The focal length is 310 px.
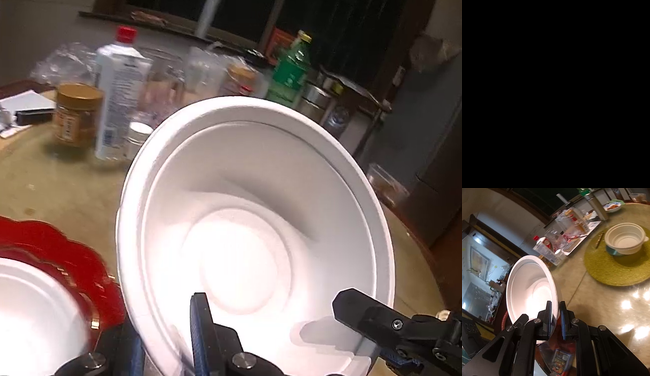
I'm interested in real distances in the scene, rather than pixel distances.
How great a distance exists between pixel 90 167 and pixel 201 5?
144.0 centimetres

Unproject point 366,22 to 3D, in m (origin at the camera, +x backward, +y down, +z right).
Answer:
(-1.699, -1.102, 0.947)

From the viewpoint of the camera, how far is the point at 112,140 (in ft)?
1.328

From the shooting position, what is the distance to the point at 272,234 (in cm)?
17.5

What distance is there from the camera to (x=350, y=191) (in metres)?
0.175

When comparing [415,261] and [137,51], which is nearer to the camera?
[137,51]

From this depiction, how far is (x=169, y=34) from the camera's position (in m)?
1.455

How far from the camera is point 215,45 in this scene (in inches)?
23.37

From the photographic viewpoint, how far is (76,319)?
16.6 cm

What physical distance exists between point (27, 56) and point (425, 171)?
2.232m

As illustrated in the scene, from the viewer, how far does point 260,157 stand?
0.170 metres

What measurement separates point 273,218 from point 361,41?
2074 mm

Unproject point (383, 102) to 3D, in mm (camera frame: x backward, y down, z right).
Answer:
(-1805, -572, 1028)

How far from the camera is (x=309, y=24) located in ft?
5.375

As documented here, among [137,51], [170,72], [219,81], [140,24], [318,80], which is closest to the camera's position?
[137,51]

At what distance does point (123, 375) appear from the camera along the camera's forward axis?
6.7 cm

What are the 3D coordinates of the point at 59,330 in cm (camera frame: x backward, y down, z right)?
(-16.0, 9.2, -10.8)

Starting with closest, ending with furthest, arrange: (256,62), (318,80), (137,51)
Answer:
(137,51) < (256,62) < (318,80)

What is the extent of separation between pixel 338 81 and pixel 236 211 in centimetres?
156.9

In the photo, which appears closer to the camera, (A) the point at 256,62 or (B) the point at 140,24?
(A) the point at 256,62

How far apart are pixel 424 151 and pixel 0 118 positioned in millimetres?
1784

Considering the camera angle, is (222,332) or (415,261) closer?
(222,332)

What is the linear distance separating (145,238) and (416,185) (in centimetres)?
171.0
